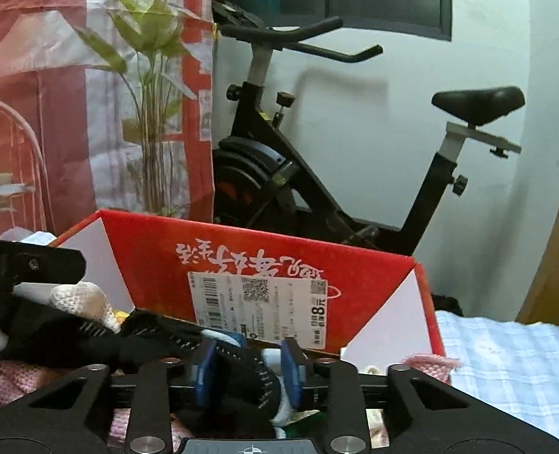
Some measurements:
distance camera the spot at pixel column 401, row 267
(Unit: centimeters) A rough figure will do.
26 cm
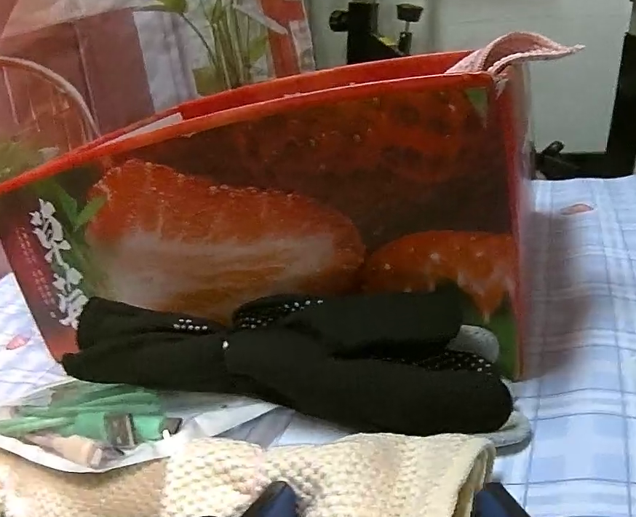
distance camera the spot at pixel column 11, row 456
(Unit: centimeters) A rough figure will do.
19 cm
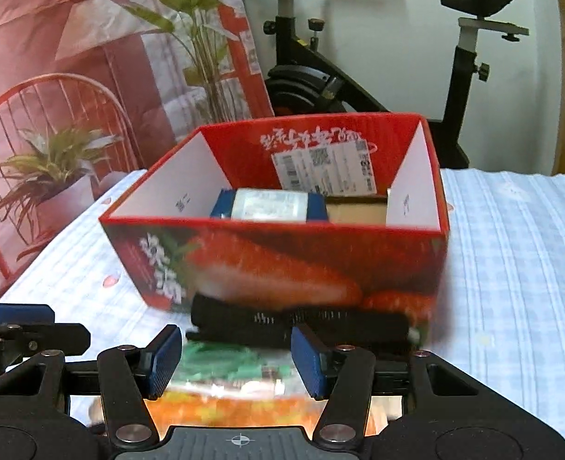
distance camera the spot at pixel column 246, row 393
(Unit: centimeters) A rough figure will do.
21 cm
